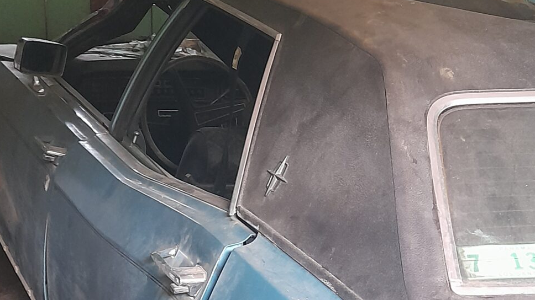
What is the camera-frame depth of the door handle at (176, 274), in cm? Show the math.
Opposite edges: (151, 252), (200, 290)
Actual size across the view ~ 13.6 cm
Apparent size = sqrt((200 - 151)**2 + (290 - 252)**2) = 62 px
Focal length ~ 1020 px
Depth = focal length * actual size / apparent size = 1020 * 13.6 / 62 = 223.7 cm
